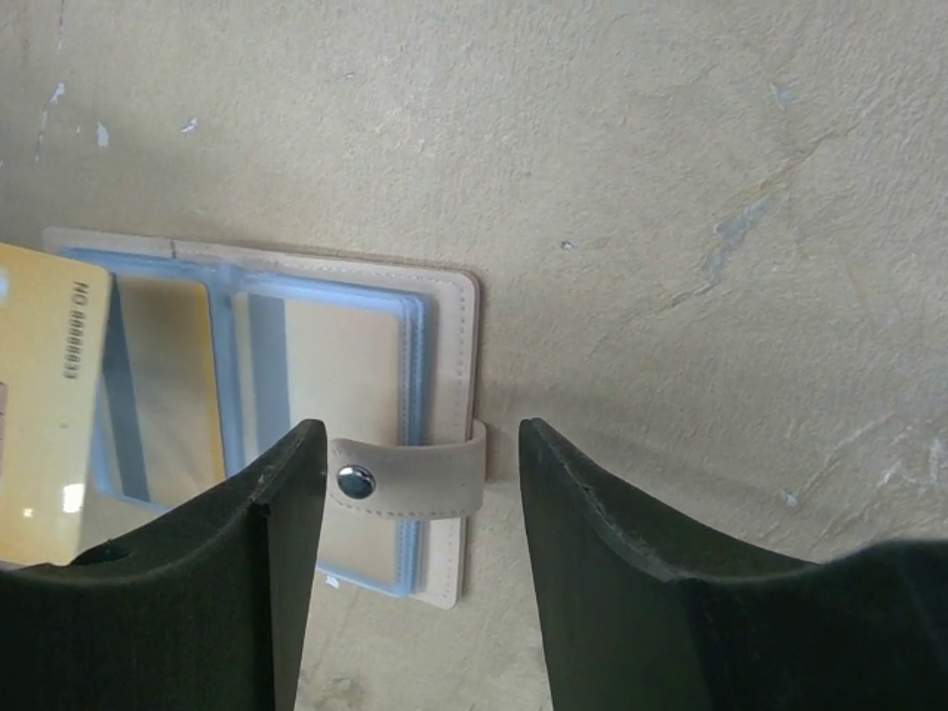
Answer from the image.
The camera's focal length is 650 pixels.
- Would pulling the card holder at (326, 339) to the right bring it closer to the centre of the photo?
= yes
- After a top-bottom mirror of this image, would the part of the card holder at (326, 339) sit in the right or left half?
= left
